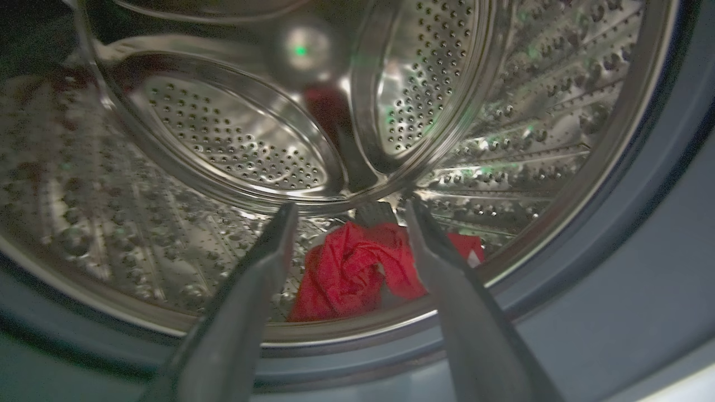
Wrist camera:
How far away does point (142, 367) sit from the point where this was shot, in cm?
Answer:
approx. 13.8cm
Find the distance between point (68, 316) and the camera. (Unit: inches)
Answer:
approx. 4.8in
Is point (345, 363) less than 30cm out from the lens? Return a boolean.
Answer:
true
